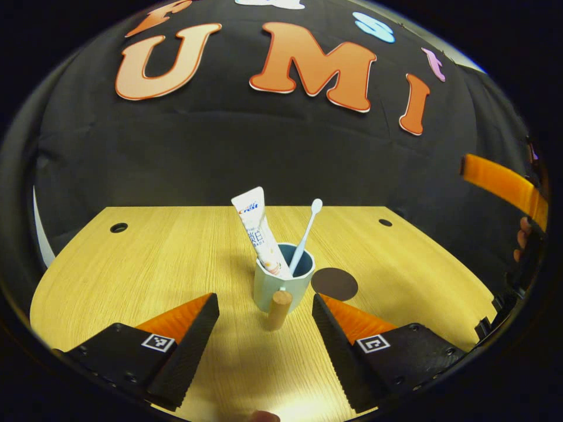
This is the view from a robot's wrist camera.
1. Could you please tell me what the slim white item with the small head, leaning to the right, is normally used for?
Brushing teeth.
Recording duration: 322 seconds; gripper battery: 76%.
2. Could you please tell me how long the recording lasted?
The recording lasted 322 seconds.
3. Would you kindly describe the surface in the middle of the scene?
It is a light, wood-grained tabletop with a dark backdrop behind it.
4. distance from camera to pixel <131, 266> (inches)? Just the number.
11.2
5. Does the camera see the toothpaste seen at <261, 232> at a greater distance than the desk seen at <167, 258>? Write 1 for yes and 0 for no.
0
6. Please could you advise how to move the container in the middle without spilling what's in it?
Keep it upright and lift it gently.
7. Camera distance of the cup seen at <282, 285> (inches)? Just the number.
8.3
